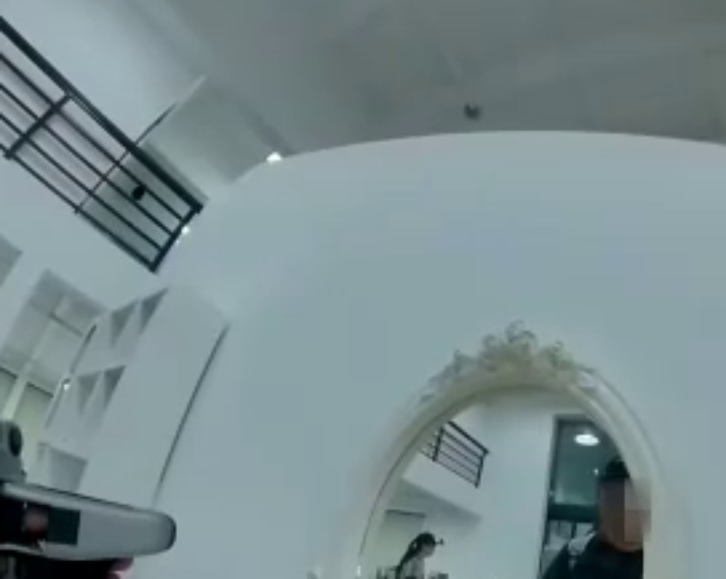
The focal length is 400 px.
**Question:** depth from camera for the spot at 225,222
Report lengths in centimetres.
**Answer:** ~286.9 cm.

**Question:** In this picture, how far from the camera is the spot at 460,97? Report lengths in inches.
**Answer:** ~197.2 in.

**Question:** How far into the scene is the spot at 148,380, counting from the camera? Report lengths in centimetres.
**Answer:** ~139.4 cm.

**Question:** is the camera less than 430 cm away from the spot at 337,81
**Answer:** No.

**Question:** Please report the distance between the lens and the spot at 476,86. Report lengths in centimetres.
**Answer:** ~483.1 cm.

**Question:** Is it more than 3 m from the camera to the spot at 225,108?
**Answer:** Yes.

